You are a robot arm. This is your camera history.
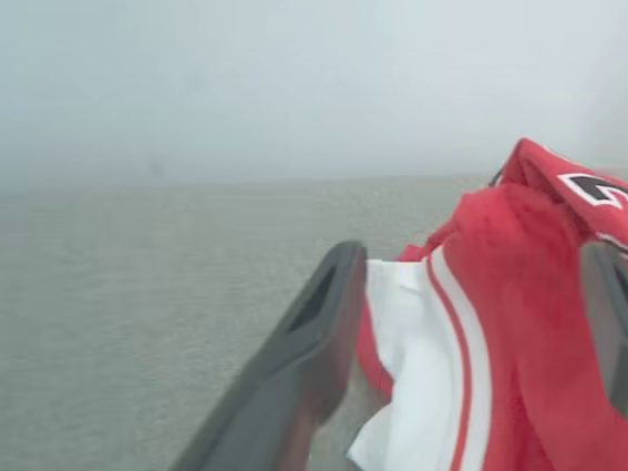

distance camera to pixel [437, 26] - 52.2 centimetres.
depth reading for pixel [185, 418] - 22.3 centimetres.
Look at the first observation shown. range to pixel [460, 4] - 51.4 centimetres.
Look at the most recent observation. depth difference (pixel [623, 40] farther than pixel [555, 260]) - 43.6 centimetres.
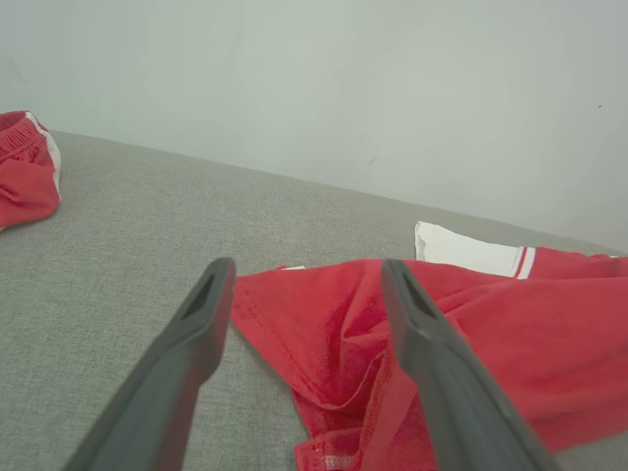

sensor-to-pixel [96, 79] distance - 55.9 centimetres.
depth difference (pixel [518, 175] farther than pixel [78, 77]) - 18.7 centimetres.
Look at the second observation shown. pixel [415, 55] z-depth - 61.4 centimetres.
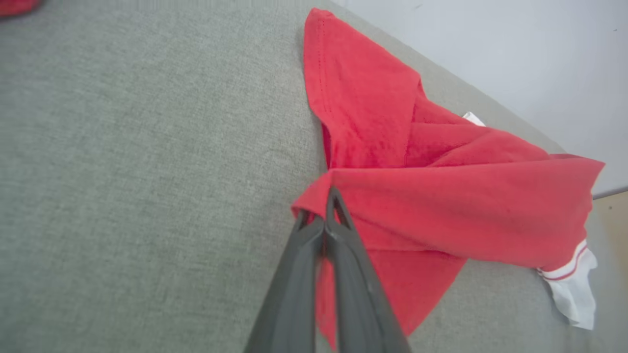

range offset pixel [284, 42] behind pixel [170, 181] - 7.6 centimetres.
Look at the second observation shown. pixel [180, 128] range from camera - 61.2 centimetres.
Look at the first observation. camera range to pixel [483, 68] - 56.6 centimetres.
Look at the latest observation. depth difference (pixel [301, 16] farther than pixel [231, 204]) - 9.4 centimetres.
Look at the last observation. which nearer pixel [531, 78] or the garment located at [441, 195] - The garment located at [441, 195].
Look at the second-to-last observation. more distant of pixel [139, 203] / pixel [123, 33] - Pixel [123, 33].
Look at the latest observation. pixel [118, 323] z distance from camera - 10.2 centimetres.
